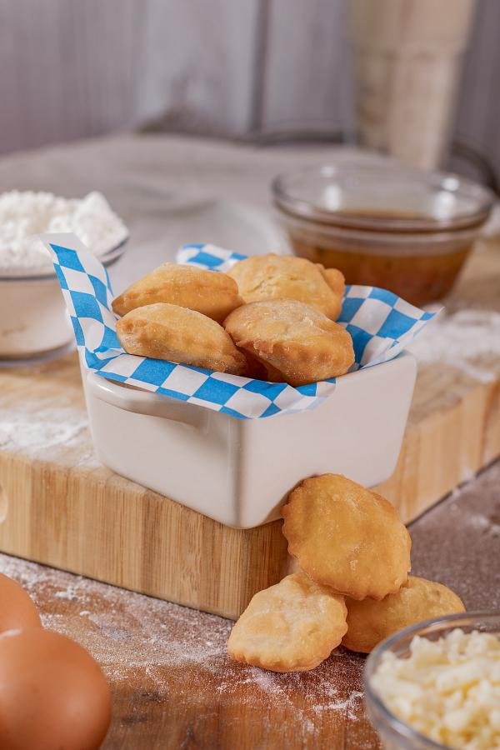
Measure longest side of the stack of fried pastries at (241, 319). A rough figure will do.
About 0.11 meters

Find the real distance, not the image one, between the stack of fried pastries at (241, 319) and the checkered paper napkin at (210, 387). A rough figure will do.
About 0.04 meters

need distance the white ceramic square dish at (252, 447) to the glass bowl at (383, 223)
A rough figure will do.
About 0.34 meters

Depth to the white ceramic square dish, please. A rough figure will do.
About 0.68 meters

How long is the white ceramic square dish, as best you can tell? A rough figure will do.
About 0.14 meters

